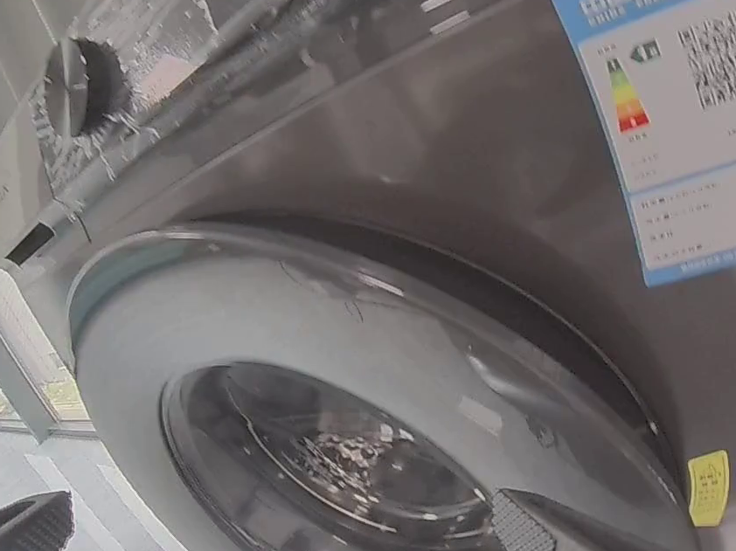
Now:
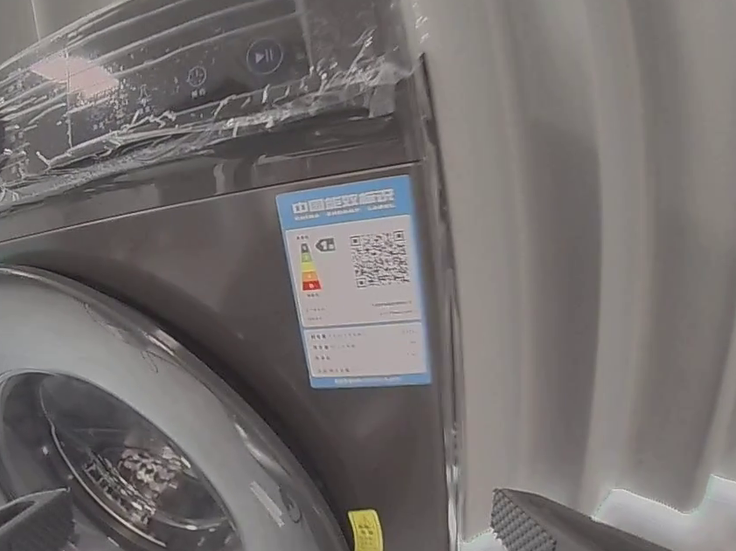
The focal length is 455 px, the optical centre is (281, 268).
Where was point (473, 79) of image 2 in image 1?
out of view
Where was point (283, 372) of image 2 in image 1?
[598, 274]
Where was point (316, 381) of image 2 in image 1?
[654, 274]
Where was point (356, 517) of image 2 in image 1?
[698, 465]
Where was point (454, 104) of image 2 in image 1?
out of view
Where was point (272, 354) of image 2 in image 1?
[578, 249]
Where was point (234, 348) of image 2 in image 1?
[519, 256]
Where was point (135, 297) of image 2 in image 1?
[352, 218]
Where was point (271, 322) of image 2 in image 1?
[575, 199]
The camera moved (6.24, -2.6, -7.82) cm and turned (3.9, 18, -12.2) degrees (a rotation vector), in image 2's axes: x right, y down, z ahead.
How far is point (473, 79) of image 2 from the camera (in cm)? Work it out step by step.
In image 1: out of view, so can't triangulate
Estimated depth ≈ 56.6 cm
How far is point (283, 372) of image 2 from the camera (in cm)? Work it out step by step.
In image 1: (598, 274)
Lens distortion: too large to triangulate
Estimated depth ≈ 25.6 cm
